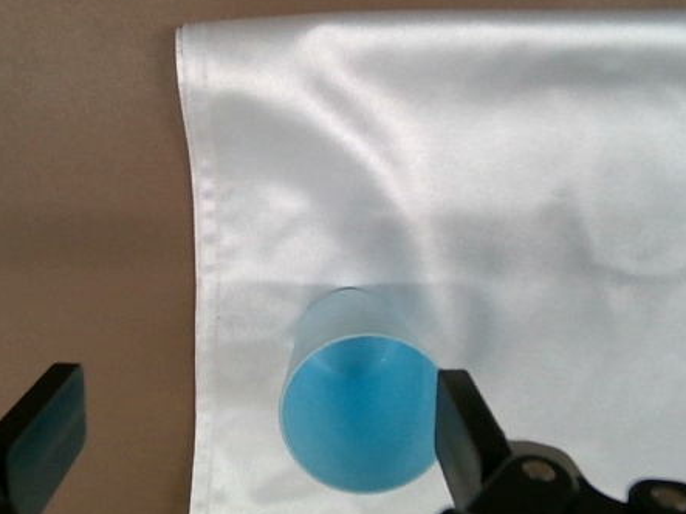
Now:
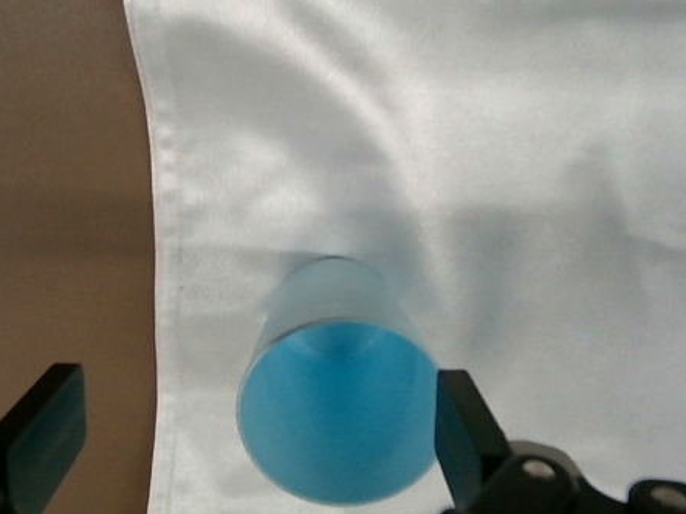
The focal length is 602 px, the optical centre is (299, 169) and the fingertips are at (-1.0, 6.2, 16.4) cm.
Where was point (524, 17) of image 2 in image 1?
[500, 87]
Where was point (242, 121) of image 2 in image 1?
[272, 175]
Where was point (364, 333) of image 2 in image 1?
[378, 351]
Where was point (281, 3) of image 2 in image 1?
[304, 80]
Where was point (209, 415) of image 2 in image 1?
[242, 431]
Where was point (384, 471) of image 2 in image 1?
[399, 465]
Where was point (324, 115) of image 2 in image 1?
[340, 169]
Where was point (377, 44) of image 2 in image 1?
[382, 110]
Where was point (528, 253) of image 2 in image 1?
[512, 281]
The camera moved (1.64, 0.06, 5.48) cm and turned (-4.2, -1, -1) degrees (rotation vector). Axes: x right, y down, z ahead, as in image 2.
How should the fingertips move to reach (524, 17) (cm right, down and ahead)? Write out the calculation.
Match in image 1: (500, 87)
Lens distortion: small
Without the rotation = (500, 87) rotated by (4.2, 1, 1) degrees = (516, 45)
Shift in y = 45 - 17 = 28 px
Pixels from centre = 45 - 169 = -124 px
Depth = (focal length * move down - pixels from centre * move ahead) / shift = (602 * 0.06 - (-124) * 5.48) / 28 = (36.12 - (-679.52)) / 28 = 715.64 / 28 = 25.6 cm
Right of the camera = (x - centre x) * depth / focal length = (524 - 299) * 25.6 / 602 = 9.6 cm
Down from the camera = (y - centre y) * depth / focal length = (17 - 169) * 25.6 / 602 = -6.5 cm
From the fingertips = (right, down, depth) - fingertips = (9.6, -6.5, 25.6) - (-1.0, 6.2, 16.4) = (10.6, -12.7, 9.2) cm
Would closing now pinch that exact spot? no
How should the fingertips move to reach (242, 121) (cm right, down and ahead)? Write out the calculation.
Match in image 1: (272, 175)
Lens distortion: small
Without the rotation = (272, 175) rotated by (4.2, 1, 1) degrees = (283, 130)
Shift in x = 283 - 242 = 41 px
Pixels from centre = 283 - 299 = -16 px
Depth = (focal length * move right - pixels from centre * move ahead) / shift = (602 * 1.64 - (-16) * 5.48) / 41 = (987.28 - (-87.68)) / 41 = 1074.96 / 41 = 26.2 cm
Right of the camera = (x - centre x) * depth / focal length = (242 - 299) * 26.2 / 602 = -2.5 cm
Down from the camera = (y - centre y) * depth / focal length = (121 - 169) * 26.2 / 602 = -2.1 cm
From the fingertips = (right, down, depth) - fingertips = (-2.5, -2.1, 26.2) - (-1.0, 6.2, 16.4) = (-1.5, -8.3, 9.8) cm
Would closing now pinch that exact spot? no
